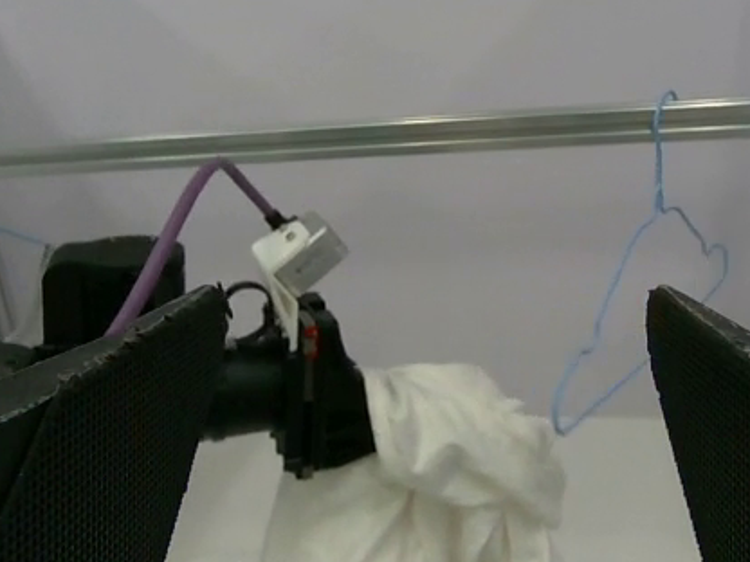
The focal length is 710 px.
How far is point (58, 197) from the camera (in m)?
1.05
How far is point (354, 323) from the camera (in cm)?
104.2
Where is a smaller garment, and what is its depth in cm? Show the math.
Pixel: (426, 534)
Endpoints: (278, 495), (561, 495)
Apparent size = 561 - 278 = 283 px
Physical size: about 19.1 cm
Distance from the camera = focal length * physical size / apparent size = 710 * 19.1 / 283 = 47.9 cm
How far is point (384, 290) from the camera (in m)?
1.02
